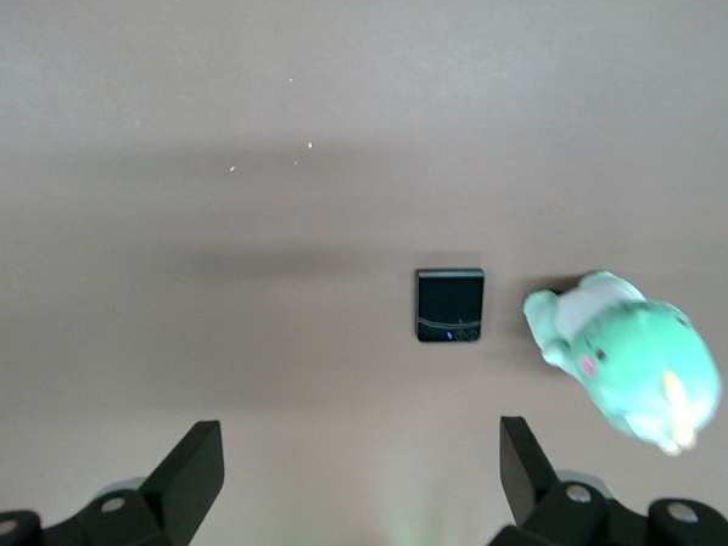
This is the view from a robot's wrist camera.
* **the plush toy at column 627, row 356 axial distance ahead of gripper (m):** 0.18
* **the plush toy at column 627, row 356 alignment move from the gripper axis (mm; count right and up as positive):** [189, -38]
